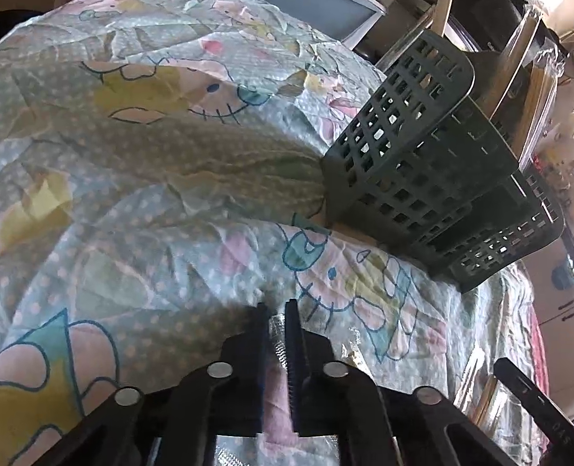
The spot at pixel (254, 334) is how far from the camera? Measure in inches.

around 3.8 in

how far away is the spot at pixel (374, 376) from the camera in this shot
Measure in inches.

around 5.3 in

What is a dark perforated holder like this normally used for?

Storing long, thin items upright

Of the spot at pixel (411, 253) and the cartoon-print bedsheet seen at (79, 178), which lies nearer to the camera?

the cartoon-print bedsheet seen at (79, 178)

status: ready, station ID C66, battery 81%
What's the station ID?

The station ID is C66.

Which is the more distant of the spot at pixel (206, 177) and the spot at pixel (277, 97)?

the spot at pixel (277, 97)

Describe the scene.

A crumpled, pale blue-grey cloth with a cartoon-like print covers the surface. A dark perforated holder stands at the upper right with long, thin items in it. Black gripper parts reach in from the bottom edge.

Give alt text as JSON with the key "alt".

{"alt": "Black gripper parts over a crumpled printed cloth, with a dark perforated holder at the upper right"}

